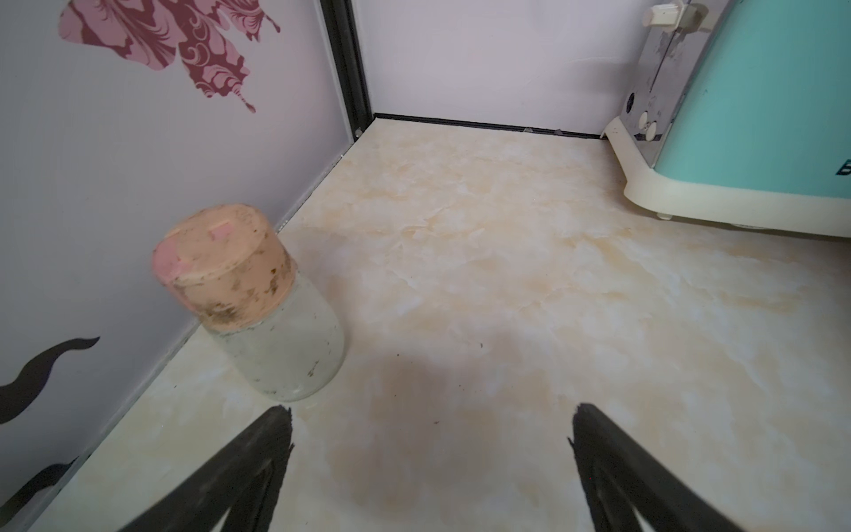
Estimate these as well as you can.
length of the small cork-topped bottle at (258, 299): 11.2cm.
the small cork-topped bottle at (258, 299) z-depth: 14.0cm.
